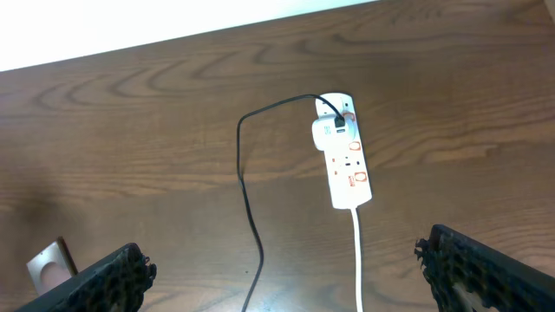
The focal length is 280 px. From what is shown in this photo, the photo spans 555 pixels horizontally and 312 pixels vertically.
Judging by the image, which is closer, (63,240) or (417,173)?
(417,173)

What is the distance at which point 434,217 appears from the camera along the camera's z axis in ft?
1.497

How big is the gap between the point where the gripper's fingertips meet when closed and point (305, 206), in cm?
40.6

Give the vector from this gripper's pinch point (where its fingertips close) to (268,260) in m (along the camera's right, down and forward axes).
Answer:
(-0.011, 0.146, 0.385)

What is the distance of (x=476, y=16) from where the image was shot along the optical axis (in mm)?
539

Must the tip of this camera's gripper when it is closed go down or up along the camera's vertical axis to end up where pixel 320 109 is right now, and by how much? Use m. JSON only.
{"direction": "up", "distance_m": 0.117}

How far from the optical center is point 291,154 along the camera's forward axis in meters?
0.522

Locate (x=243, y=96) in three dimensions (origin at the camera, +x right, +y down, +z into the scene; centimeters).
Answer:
(-6.4, -11.7, 57.0)

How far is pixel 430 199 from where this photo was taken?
464 mm

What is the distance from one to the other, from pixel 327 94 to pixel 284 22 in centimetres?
20.8

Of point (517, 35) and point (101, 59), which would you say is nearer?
point (517, 35)

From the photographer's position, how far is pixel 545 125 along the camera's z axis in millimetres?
467

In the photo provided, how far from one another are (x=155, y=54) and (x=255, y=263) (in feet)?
1.640

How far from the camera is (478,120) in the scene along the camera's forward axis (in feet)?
1.593

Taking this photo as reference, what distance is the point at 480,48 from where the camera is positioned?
1.707 ft

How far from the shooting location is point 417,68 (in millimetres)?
529

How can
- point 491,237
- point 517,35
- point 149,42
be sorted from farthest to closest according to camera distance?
point 149,42
point 517,35
point 491,237

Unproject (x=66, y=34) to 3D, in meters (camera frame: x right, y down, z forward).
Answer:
(-0.445, -0.257, 0.594)

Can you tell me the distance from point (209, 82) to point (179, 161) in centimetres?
17.6

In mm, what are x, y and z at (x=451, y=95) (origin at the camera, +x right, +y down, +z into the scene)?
(319, -106, 505)

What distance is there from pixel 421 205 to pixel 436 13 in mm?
384

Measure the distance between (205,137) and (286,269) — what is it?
0.290m

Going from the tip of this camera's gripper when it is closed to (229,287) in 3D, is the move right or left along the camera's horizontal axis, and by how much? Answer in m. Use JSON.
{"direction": "left", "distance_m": 0.077}

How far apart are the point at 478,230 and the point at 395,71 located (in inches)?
12.16

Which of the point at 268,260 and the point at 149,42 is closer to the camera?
the point at 268,260

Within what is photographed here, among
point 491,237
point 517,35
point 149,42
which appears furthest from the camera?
point 149,42

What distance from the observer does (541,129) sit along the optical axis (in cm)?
46.6
